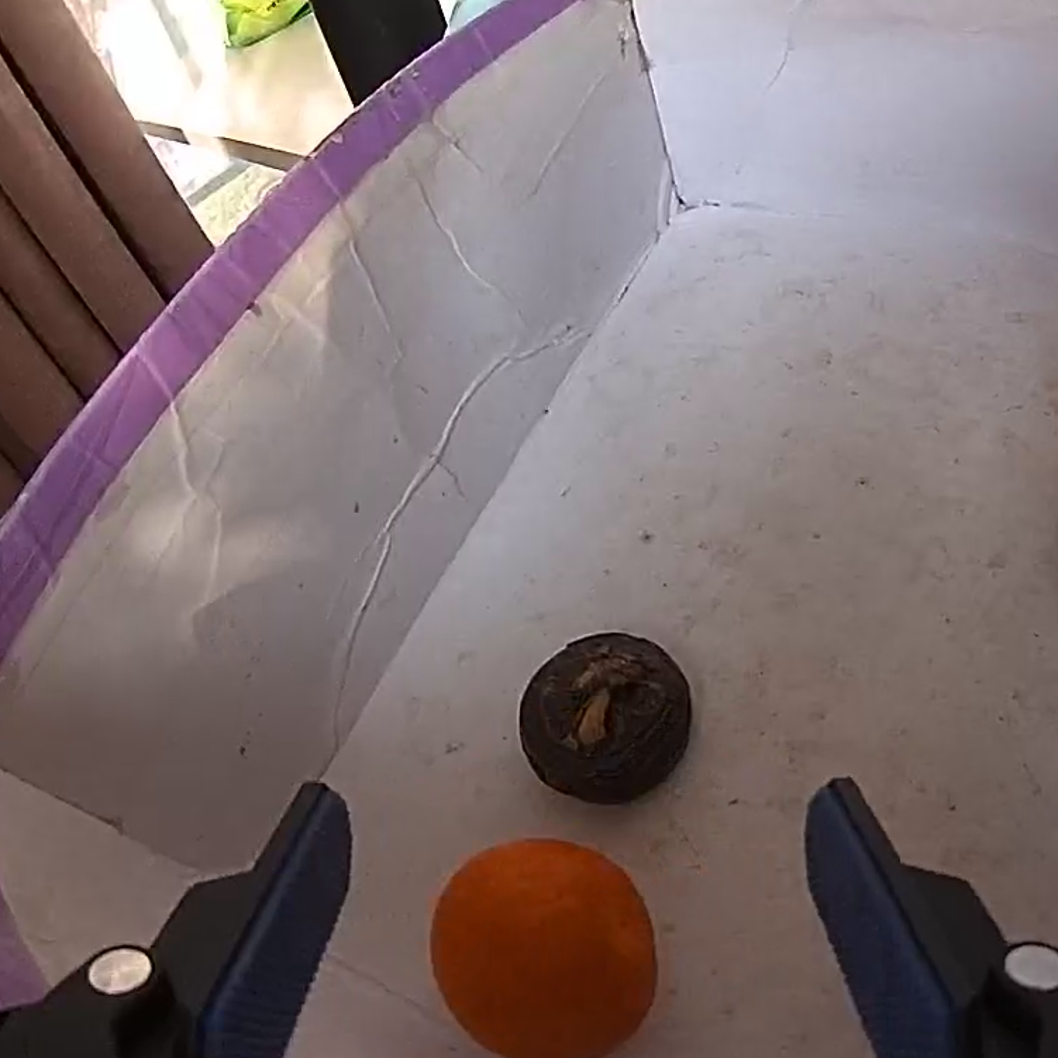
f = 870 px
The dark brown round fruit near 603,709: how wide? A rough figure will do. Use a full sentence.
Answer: In reality, the dark brown round fruit near 603,709 is 4 cm wide.
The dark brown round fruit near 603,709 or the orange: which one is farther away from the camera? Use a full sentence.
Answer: Between the dark brown round fruit near 603,709 and the orange, the greater distance from the camera belongs to the dark brown round fruit.
